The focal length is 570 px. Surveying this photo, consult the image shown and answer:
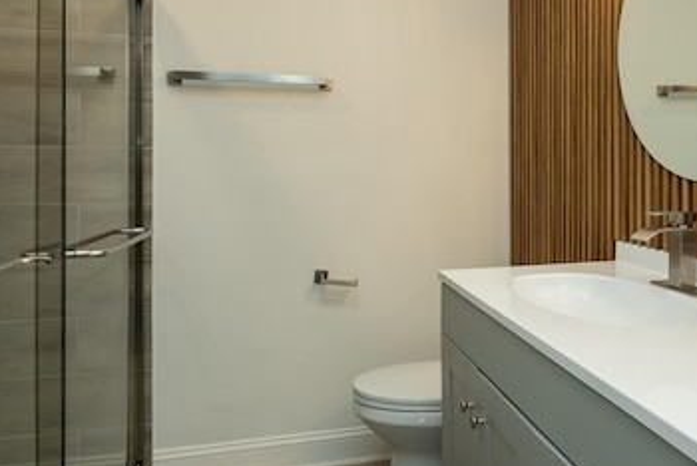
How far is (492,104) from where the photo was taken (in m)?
2.38

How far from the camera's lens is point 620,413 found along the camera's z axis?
72 cm

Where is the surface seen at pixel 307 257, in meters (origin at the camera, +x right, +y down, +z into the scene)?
(-0.15, 0.09, 2.37)

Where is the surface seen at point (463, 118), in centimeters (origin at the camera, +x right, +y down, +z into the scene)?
(49, -49, 237)

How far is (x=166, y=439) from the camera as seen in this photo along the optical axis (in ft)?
7.72

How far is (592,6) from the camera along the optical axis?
1.68 meters

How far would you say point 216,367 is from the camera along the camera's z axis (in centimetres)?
236

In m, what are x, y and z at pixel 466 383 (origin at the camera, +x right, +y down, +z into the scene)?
(0.30, 0.36, 1.40)

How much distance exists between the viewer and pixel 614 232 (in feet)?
5.37

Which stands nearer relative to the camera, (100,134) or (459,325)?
(459,325)

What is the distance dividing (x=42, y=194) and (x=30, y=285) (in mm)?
227

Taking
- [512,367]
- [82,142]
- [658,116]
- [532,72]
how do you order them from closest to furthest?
[512,367] → [658,116] → [82,142] → [532,72]

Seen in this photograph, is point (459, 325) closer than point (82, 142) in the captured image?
Yes

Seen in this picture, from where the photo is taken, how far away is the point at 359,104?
2.32 metres

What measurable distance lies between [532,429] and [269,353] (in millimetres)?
1505

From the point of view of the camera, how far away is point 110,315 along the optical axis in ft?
6.84

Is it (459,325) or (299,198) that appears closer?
(459,325)

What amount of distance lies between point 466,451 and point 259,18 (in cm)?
172

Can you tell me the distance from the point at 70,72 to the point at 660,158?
5.34 feet

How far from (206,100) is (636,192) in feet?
5.21

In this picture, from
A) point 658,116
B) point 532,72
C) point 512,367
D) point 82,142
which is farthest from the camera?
point 532,72

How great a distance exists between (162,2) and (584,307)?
1.85 meters

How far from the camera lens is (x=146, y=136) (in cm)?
226
